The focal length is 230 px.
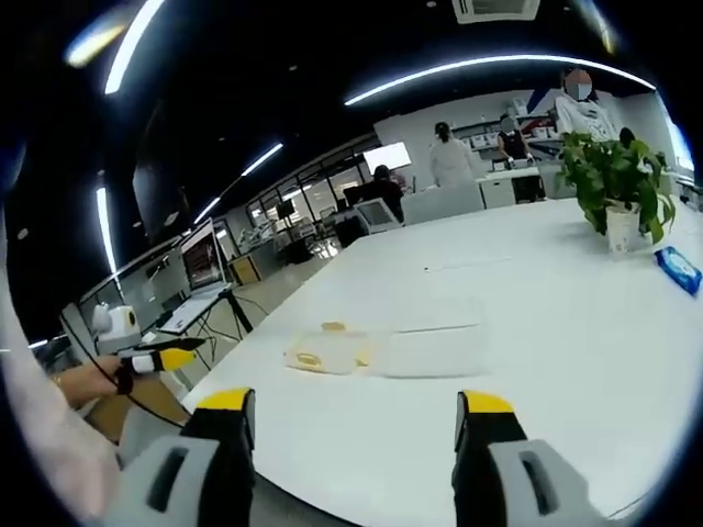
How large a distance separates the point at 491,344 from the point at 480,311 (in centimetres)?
9.2

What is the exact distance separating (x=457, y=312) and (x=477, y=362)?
0.446 feet

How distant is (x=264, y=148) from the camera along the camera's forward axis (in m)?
3.935

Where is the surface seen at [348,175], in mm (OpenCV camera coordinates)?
(-104, -2480, 5014)

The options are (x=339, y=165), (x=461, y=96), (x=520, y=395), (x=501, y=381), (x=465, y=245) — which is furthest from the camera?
(x=339, y=165)

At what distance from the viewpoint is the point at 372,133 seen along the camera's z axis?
14.773 ft

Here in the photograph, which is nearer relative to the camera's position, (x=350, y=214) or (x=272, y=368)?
(x=272, y=368)

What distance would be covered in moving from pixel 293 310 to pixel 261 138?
13.922 ft

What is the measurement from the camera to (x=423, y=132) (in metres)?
3.964

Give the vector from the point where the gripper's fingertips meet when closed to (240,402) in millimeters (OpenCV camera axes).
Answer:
(-61, -1, -44)

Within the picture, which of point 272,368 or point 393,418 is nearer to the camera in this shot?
point 393,418

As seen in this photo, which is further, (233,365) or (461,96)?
(461,96)

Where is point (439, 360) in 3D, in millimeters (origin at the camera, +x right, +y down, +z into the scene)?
(129, 119, 313)

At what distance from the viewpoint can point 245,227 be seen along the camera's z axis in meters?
5.289

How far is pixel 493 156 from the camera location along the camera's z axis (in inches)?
139.98

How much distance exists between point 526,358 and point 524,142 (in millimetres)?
4266

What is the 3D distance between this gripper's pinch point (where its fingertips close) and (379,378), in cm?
22.3

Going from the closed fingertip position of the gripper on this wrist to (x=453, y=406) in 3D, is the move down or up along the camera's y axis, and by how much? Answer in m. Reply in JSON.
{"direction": "down", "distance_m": 0.098}

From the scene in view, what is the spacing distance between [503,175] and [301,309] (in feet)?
9.950

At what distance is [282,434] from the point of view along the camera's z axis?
27.6 cm

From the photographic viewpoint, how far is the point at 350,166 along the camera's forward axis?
16.139 feet

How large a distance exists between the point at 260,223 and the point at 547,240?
5.609 meters

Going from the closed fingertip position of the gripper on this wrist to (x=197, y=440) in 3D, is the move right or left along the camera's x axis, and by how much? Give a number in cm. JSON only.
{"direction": "left", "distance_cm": 6.5}

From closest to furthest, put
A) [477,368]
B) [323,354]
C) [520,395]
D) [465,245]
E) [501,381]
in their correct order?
[520,395], [501,381], [477,368], [323,354], [465,245]

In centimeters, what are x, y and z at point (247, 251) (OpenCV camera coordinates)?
(-228.4, -62.7, 461.6)

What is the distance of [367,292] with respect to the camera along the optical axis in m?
0.630

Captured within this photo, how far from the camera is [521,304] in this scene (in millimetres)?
331
